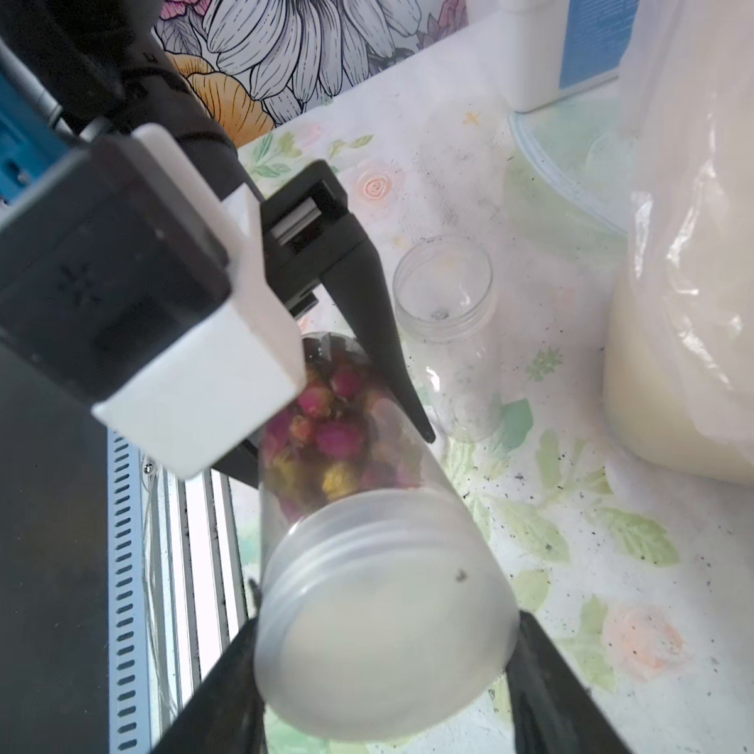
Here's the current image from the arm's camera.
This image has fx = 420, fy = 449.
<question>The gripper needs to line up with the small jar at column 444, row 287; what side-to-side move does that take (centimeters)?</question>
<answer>right by 2.8</answer>
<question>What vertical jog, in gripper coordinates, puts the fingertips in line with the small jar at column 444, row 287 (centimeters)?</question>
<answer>up by 3.8</answer>
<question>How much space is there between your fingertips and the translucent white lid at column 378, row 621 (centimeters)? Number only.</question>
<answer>2.0</answer>
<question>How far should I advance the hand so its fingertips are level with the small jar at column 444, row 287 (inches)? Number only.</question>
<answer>5.8</answer>
